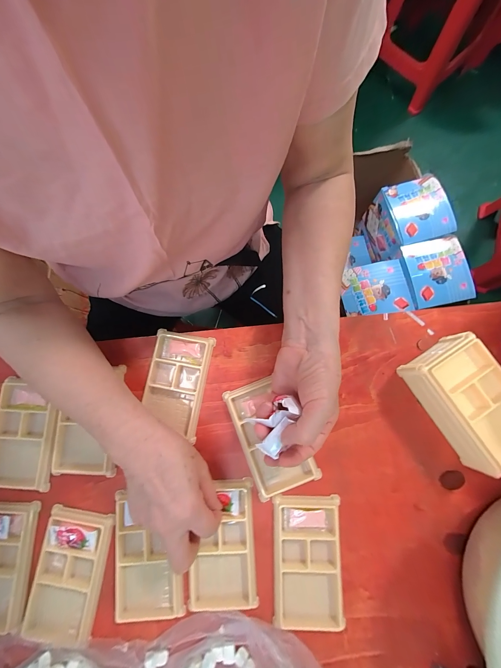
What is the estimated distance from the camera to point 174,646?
291 mm

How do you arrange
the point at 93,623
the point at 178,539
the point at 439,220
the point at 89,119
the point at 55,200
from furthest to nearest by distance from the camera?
1. the point at 439,220
2. the point at 93,623
3. the point at 178,539
4. the point at 55,200
5. the point at 89,119

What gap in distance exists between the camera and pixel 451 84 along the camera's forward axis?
1.19 metres

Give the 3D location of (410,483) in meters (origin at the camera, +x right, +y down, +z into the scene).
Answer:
(0.198, 0.185, 0.321)

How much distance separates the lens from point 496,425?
289mm

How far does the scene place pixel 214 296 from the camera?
419 mm

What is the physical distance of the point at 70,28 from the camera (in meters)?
0.12

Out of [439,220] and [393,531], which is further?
[439,220]

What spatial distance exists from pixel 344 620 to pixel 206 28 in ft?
1.76

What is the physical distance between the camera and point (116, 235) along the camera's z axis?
24.2cm

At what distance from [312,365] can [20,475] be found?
412 mm

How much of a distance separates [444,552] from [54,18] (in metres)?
0.55

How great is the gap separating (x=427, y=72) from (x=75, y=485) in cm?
168.3

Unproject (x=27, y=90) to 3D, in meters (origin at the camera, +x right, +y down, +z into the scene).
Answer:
(-0.124, -0.136, 0.145)

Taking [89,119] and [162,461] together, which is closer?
[89,119]

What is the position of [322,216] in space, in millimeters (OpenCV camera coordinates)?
(81, -132, 291)

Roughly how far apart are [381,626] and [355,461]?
17.5 centimetres

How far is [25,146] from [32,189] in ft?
0.11

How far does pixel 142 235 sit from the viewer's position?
23.7 centimetres

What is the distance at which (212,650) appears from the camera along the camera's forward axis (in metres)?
0.29

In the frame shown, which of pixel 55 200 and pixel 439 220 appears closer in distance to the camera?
pixel 55 200

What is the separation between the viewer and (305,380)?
0.25 meters

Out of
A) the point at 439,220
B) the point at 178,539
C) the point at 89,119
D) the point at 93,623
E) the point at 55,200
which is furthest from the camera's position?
the point at 439,220
